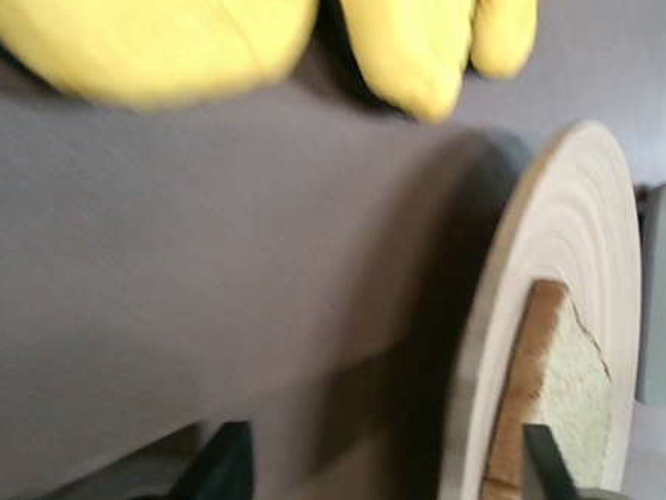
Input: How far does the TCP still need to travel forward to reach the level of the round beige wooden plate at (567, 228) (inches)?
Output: 4.9 inches
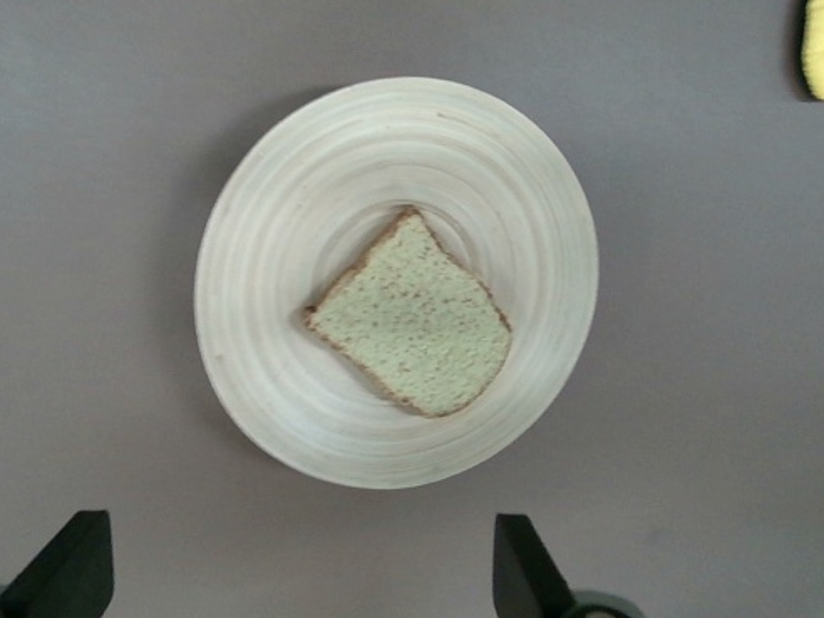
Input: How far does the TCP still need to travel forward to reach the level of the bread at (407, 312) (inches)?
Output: 12.8 inches
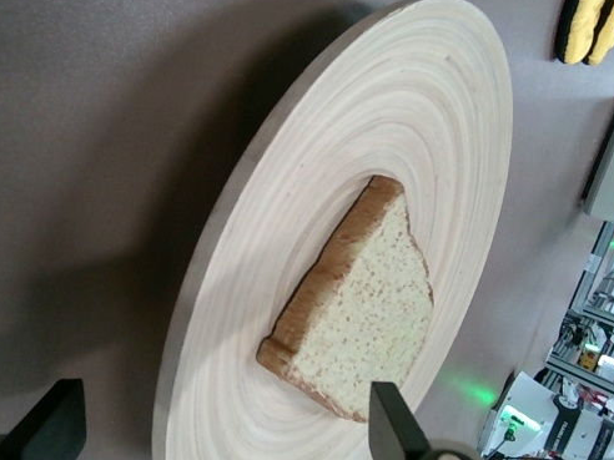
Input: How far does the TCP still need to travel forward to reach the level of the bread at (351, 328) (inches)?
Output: 3.9 inches
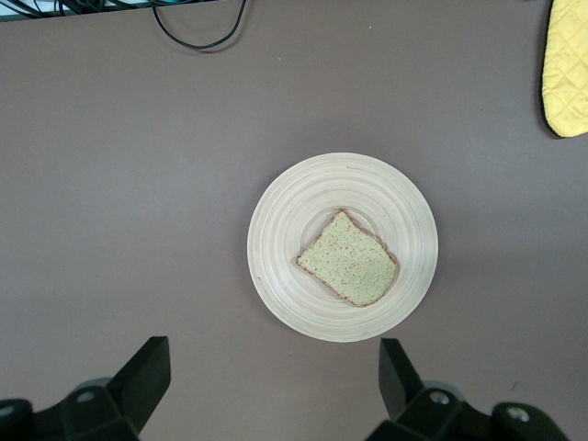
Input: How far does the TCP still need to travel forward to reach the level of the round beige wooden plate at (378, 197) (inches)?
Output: 16.5 inches
